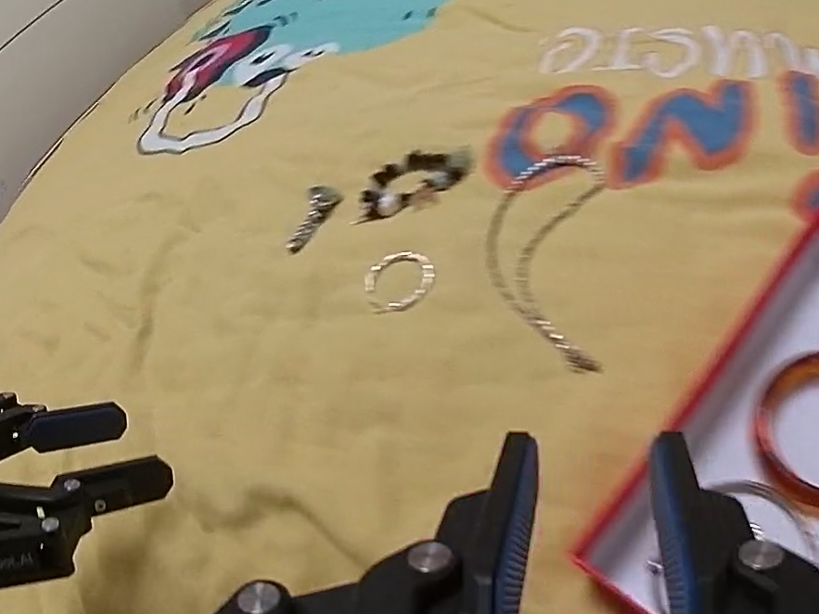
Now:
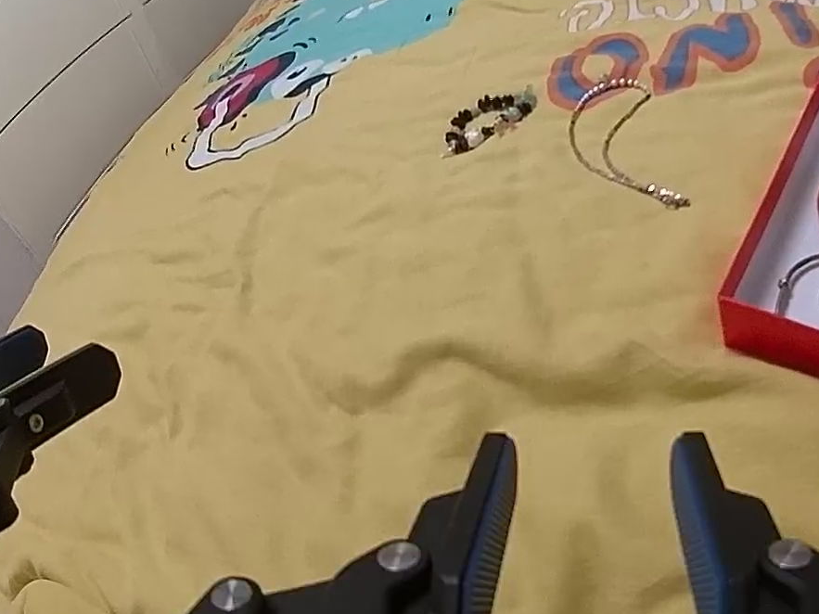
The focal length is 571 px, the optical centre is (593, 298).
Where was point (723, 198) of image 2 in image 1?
[641, 372]
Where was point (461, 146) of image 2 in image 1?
[374, 212]
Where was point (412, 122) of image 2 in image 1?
[337, 164]
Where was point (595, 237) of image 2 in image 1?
[475, 392]
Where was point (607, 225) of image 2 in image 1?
[494, 378]
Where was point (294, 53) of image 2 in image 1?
[272, 28]
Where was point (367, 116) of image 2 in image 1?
[301, 140]
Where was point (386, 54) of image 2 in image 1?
[349, 56]
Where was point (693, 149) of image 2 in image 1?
[626, 284]
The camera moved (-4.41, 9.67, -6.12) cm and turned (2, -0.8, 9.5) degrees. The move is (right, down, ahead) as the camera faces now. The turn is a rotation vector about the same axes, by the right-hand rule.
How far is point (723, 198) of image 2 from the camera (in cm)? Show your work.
Match in image 1: (641, 372)
Lens distortion: small
With the camera's turn undone = (641, 372) rotated by (-2, 0.8, -9.5) degrees = (663, 383)
Parallax in y = 383 − 198 = 185 px
Pixels from centre = 383 − 298 = 85 px
Depth = (focal length × move down − pixels from centre × move ahead) / parallax = (571 × 9.67 − 85 × (-6.12)) / 185 = (5521.57 − (-520.2)) / 185 = 6041.77 / 185 = 32.7 cm
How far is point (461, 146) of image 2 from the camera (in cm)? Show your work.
Match in image 1: (374, 212)
Lens distortion: too large to triangulate
Depth ≈ 41.7 cm
